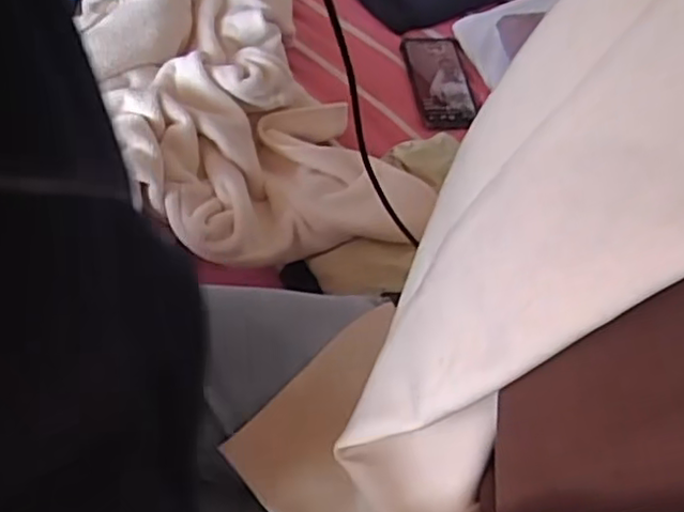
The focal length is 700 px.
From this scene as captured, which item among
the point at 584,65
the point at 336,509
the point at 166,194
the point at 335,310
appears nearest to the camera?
the point at 584,65

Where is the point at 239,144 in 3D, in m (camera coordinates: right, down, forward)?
(-0.108, -0.117, 0.730)

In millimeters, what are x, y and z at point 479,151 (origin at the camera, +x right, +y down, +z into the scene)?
(57, -44, 300)

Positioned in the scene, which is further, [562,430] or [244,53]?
[244,53]

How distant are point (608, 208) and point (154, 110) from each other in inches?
21.40

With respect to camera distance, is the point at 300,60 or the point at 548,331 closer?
the point at 548,331

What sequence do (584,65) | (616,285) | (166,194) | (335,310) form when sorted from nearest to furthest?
(616,285)
(584,65)
(335,310)
(166,194)

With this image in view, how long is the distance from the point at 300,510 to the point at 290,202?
0.336 meters

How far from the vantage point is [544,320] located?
0.857ft

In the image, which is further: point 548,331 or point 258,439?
point 258,439

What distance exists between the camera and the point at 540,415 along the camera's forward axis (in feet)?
0.912

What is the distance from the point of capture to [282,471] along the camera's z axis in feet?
1.510

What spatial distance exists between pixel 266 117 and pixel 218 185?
0.405 feet

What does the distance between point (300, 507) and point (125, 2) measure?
0.608m

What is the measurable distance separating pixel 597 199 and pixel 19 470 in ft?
0.941

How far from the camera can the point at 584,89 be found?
0.258m

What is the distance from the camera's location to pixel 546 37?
267 millimetres

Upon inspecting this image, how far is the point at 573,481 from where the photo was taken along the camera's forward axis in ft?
0.863

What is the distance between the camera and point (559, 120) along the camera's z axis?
267mm

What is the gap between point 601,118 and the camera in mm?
252

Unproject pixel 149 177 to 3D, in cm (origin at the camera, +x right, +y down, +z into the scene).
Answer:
(-18.4, -7.5, 65.7)

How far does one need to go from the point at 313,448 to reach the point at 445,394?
171mm

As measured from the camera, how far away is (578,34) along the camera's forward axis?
0.257 metres
